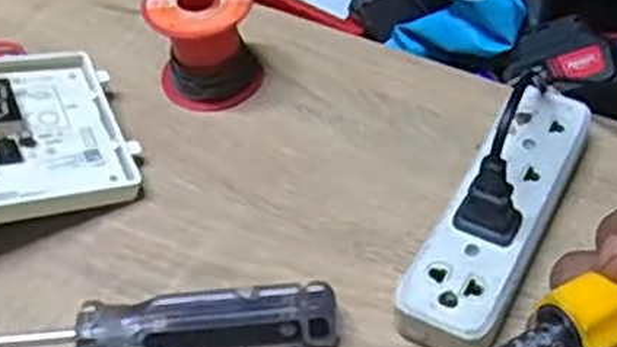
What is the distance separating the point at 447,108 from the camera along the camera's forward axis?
46.6cm

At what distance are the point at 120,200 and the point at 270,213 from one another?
0.071m

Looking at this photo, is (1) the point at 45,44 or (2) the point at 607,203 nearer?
(2) the point at 607,203

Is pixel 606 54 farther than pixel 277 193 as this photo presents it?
Yes

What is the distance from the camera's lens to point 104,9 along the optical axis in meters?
0.541

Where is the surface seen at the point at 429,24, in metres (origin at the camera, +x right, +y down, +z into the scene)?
(0.119, -0.148, 0.877)

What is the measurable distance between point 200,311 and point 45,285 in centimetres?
8.4

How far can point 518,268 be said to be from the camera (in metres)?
0.378

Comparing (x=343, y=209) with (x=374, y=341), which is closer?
(x=374, y=341)

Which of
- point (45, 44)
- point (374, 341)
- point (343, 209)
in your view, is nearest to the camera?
point (374, 341)

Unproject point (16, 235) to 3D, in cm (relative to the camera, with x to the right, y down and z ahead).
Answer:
(-13.4, 2.8, 44.5)

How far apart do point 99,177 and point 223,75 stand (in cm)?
7.9

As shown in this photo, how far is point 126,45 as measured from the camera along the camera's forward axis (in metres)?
0.520

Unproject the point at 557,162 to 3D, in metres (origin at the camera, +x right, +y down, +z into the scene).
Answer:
(0.116, -0.005, 0.411)

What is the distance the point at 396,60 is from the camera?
0.495m

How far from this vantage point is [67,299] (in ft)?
1.357

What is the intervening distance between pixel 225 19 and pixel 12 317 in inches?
6.45

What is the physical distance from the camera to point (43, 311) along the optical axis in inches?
16.10

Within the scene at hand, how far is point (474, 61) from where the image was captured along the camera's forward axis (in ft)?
2.874

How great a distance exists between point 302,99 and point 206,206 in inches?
3.18

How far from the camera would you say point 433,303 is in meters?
0.369

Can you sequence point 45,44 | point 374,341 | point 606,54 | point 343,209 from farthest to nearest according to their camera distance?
1. point 606,54
2. point 45,44
3. point 343,209
4. point 374,341

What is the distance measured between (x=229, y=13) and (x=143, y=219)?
107 mm
